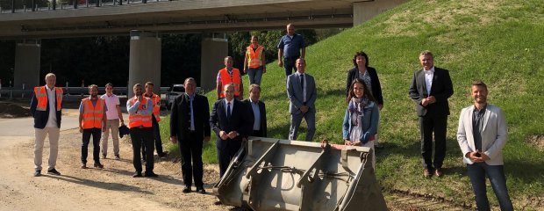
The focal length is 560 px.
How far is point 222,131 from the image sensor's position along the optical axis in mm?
8688

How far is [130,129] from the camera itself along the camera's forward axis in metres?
11.4

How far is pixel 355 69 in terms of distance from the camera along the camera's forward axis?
930 centimetres

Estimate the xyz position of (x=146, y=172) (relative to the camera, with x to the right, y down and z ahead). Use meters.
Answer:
(-2.52, 1.35, 11.21)

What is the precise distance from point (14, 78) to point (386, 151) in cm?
5533

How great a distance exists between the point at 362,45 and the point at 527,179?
9.99m

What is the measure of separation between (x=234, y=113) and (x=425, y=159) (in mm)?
3083

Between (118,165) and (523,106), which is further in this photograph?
(118,165)

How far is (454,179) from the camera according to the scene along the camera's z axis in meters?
8.41

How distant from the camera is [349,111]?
7.81 meters

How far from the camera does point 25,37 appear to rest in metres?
52.0

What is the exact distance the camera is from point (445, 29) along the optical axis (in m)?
16.8

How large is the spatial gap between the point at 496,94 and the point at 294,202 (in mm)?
6323

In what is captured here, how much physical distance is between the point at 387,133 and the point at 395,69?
4.17m

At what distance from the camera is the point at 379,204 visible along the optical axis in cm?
670

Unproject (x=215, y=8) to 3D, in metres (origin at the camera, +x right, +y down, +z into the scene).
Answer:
(-3.41, -5.85, 33.50)

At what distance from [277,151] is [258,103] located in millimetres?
1385

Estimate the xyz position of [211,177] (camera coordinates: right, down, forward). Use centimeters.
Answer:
(-119, 142, 1101)

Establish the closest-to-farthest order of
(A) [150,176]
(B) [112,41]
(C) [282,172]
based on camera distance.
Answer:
(C) [282,172] → (A) [150,176] → (B) [112,41]

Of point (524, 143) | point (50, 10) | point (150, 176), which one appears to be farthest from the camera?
point (50, 10)

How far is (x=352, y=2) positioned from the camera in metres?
28.3

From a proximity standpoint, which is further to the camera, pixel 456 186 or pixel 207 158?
pixel 207 158
